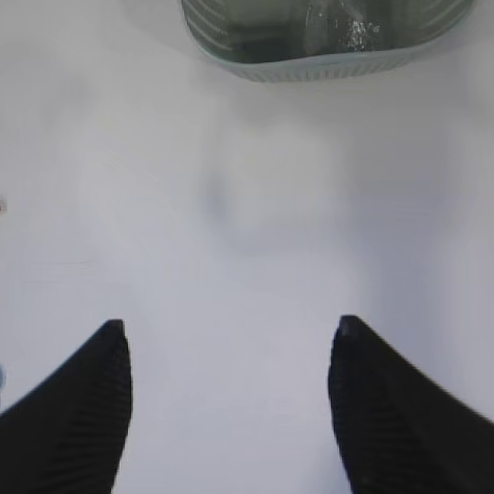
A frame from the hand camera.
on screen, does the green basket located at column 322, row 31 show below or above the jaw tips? above
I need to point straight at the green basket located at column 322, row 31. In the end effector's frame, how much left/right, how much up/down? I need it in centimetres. 6.8 cm right, 4.9 cm up
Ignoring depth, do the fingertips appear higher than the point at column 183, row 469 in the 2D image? yes
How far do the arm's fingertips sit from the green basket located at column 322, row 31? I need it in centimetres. 27.2 cm
